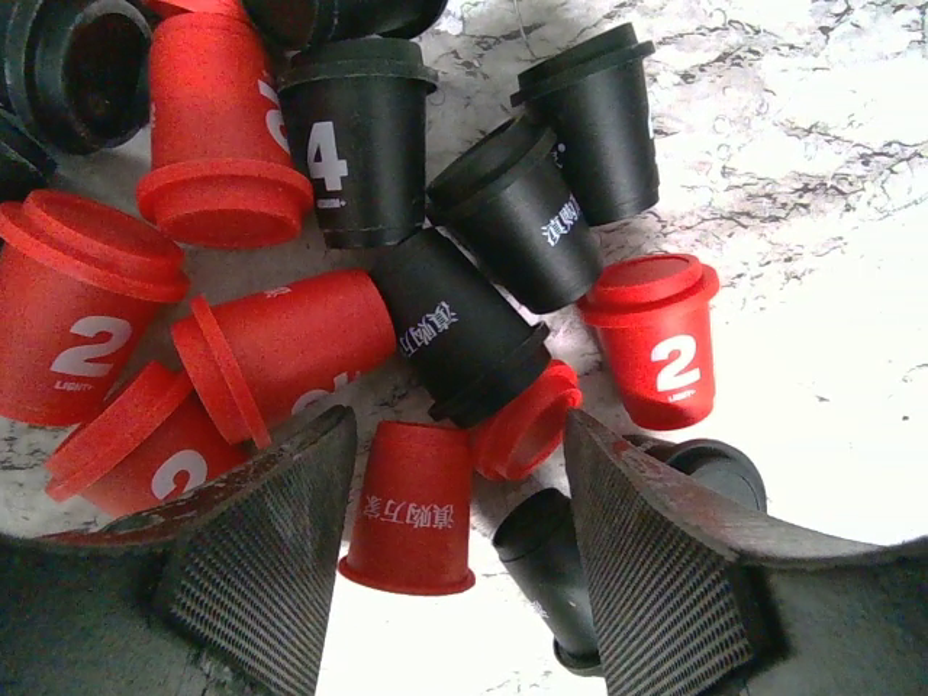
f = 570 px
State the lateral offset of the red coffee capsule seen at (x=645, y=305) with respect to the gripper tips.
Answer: 0.051 meters right.
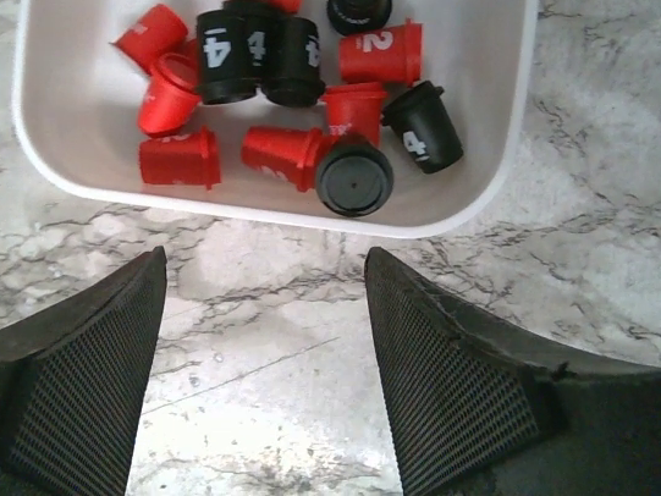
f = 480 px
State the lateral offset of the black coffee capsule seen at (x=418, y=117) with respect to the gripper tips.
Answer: 0.081 meters right.
